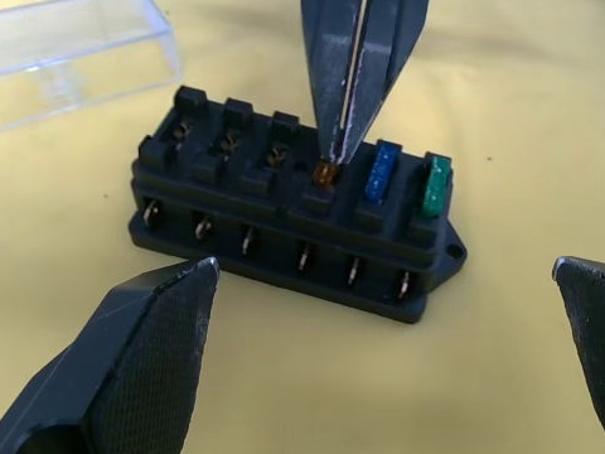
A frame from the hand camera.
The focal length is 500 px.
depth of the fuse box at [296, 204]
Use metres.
0.142m
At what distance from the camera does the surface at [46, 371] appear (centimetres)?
6.5cm
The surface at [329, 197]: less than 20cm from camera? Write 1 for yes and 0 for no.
1
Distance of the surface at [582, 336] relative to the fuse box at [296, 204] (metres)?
0.080m
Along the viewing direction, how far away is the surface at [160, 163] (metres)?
0.146m
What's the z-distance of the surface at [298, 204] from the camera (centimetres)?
14.2cm
